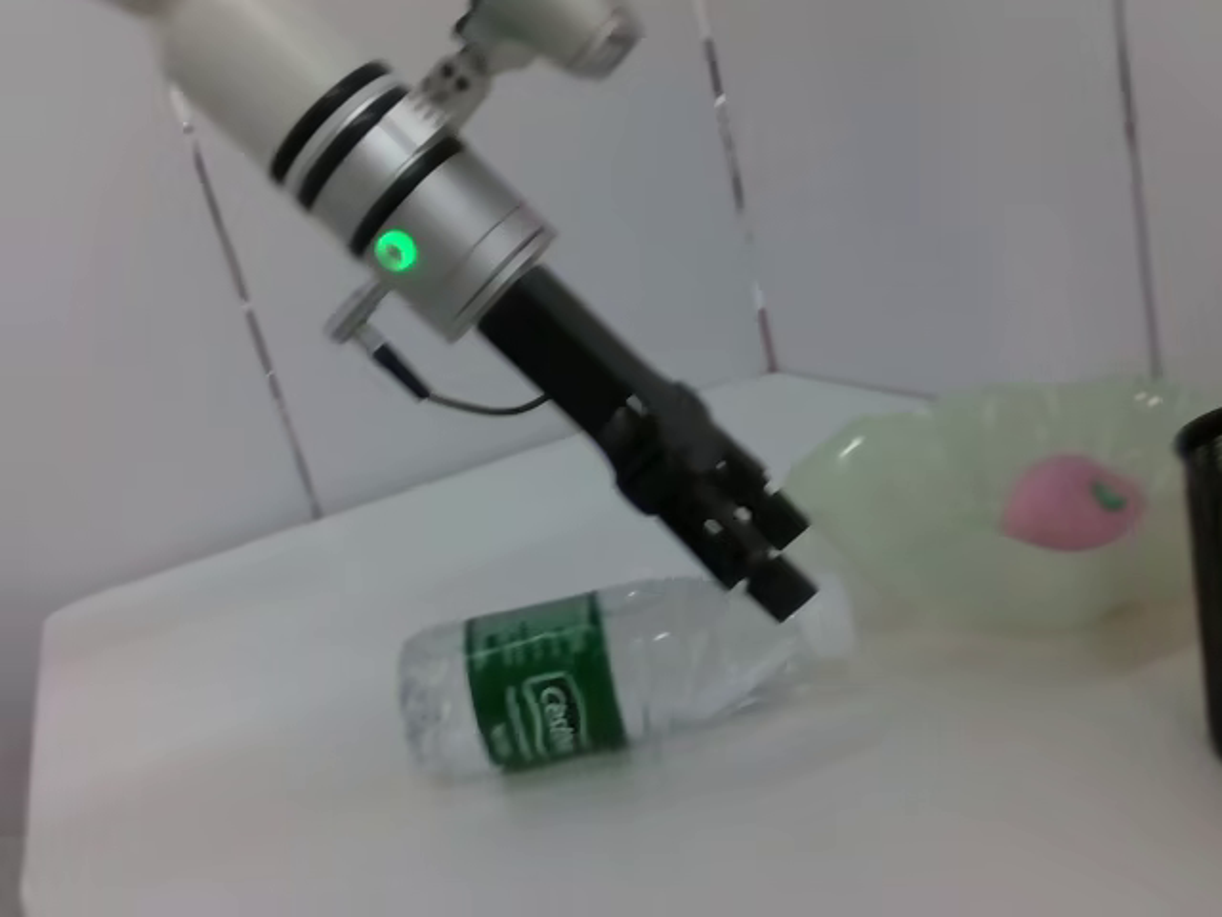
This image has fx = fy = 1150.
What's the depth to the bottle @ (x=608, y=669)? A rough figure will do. 43 cm
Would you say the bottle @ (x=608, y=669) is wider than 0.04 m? yes
